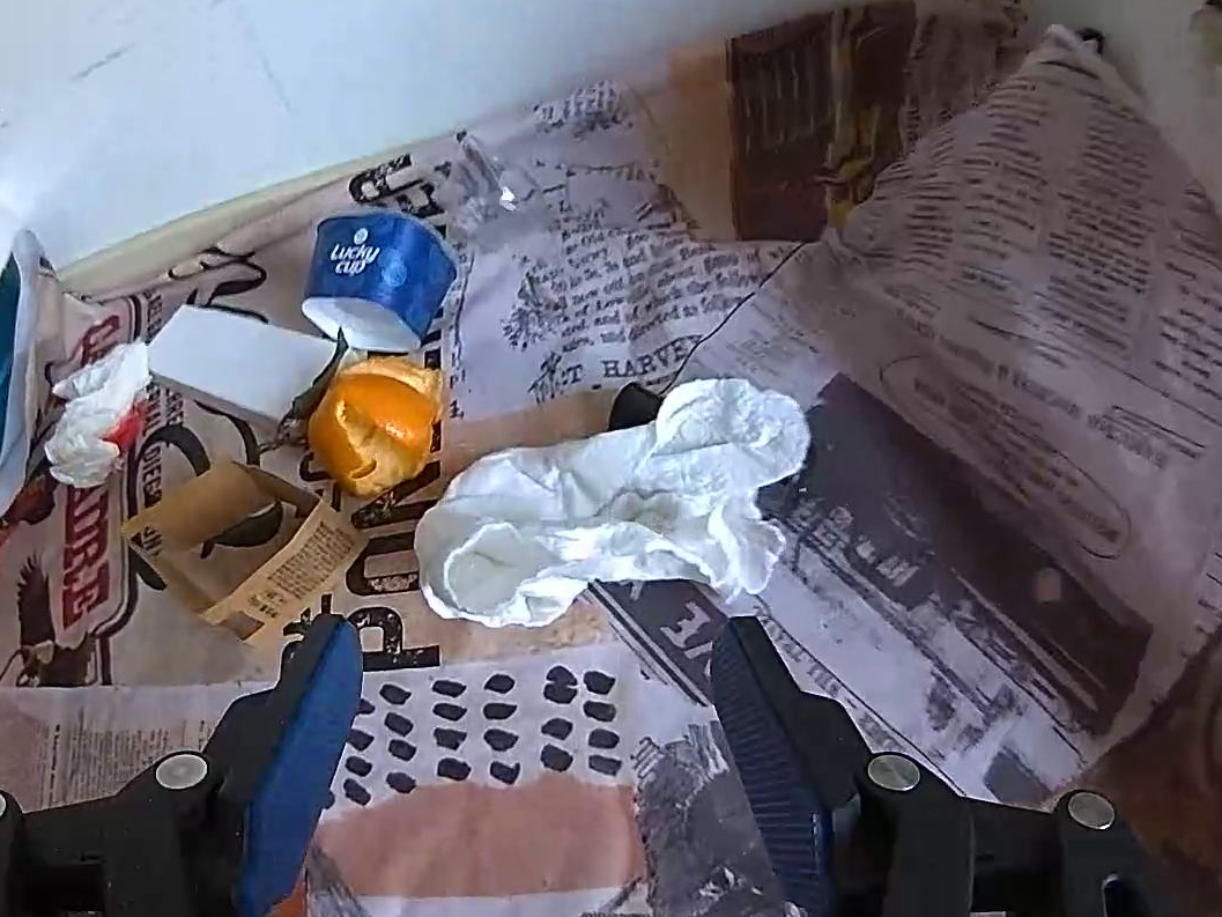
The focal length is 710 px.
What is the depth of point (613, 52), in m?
0.330
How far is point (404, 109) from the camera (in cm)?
36.3
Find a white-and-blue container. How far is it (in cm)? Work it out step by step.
Location: (379, 278)
Edges: (310, 267), (446, 294)
Span in the image = √((446 - 310)² + (294 - 267)²) = 139 px
Actual span ≈ 6.4 cm
Distance = focal length · actual span / span in the image = 710 · 6.4 / 139 = 32.7 cm
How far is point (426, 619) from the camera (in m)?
0.261
